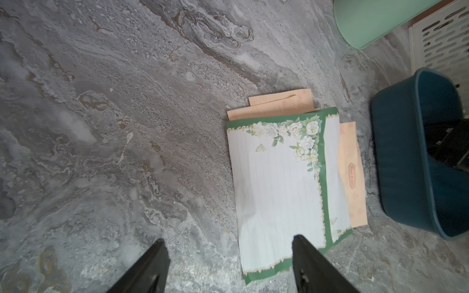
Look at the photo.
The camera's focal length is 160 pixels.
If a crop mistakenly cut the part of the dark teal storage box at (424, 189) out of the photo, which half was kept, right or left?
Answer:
left
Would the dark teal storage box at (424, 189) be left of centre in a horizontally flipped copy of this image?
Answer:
yes
